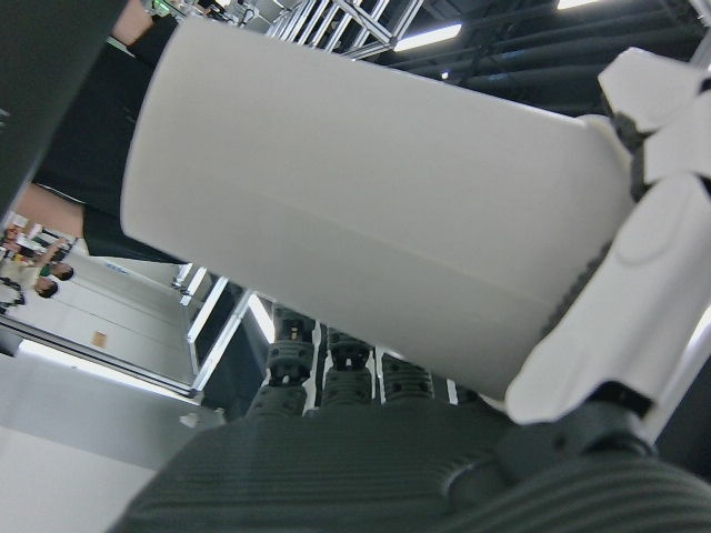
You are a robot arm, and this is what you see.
Along the camera's viewing axis, how much farther is point column 84, row 69 than point column 246, row 189?
0.425 m
What is the distance between the camera and point column 541, row 280?
0.103 m
Quick check: how far is point column 433, row 223 from point column 438, row 364?
0.037 m
